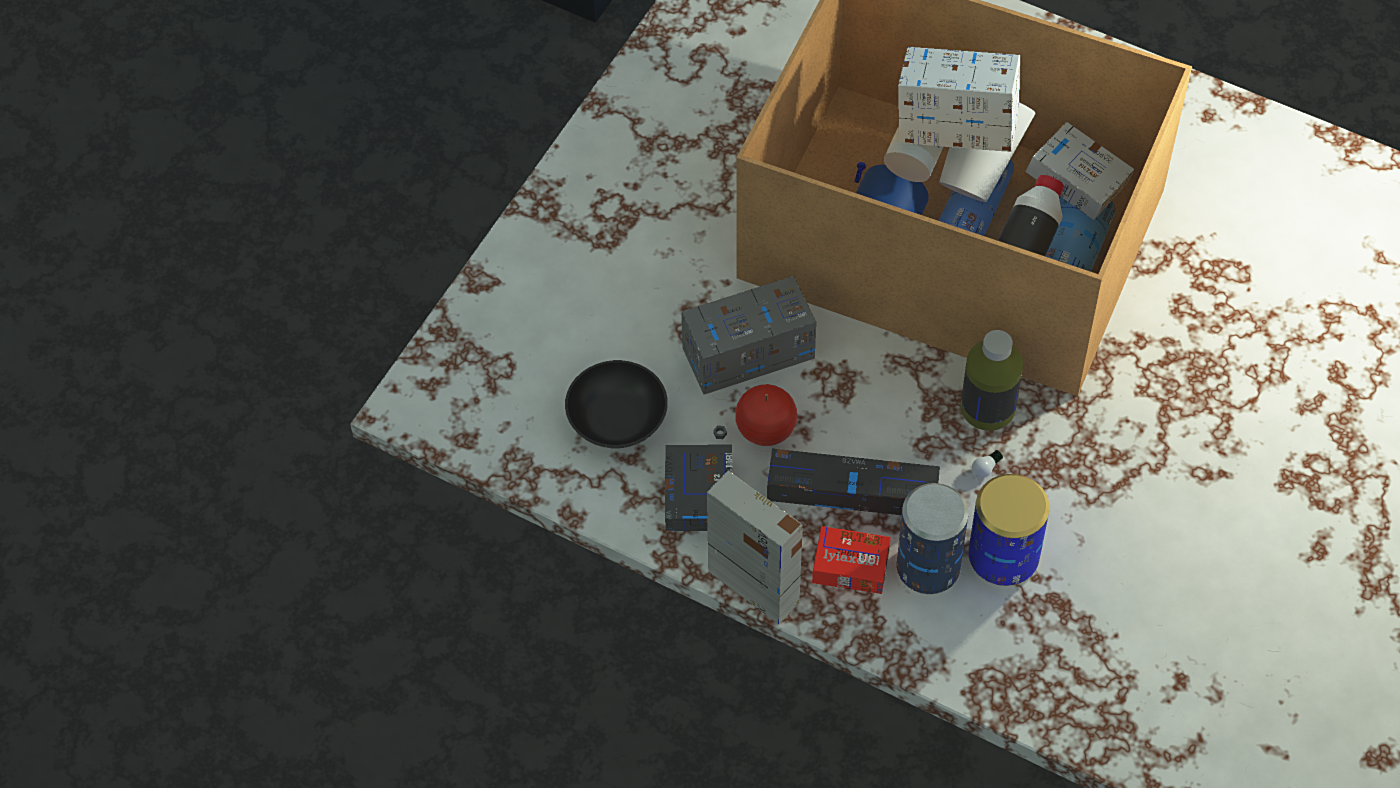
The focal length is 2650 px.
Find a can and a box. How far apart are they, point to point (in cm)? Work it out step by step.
Can: pixel (932, 538), depth ≈ 263.6 cm
Box: pixel (1081, 170), depth ≈ 289.9 cm
Difference across the image ≈ 43.0 cm
Depth difference = 289.9 - 263.6 = 26.3 cm
Total distance = √(difference across the image² + depth difference²) = √(43.0² + 26.3²) = 50.4 cm
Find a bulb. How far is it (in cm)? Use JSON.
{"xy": [986, 464], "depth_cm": 279.5}
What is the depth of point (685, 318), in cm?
283.6
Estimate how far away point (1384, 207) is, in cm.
299.4
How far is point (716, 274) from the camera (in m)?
2.955
